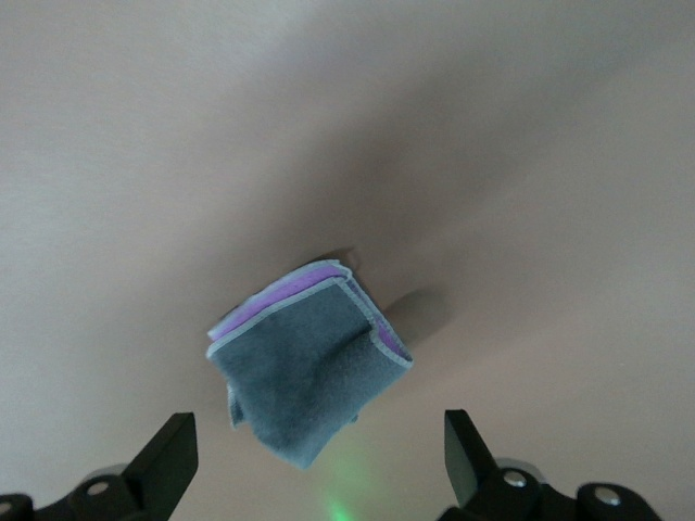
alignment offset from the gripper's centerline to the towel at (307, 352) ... 19mm to the left and 23mm down
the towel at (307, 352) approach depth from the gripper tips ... 143mm
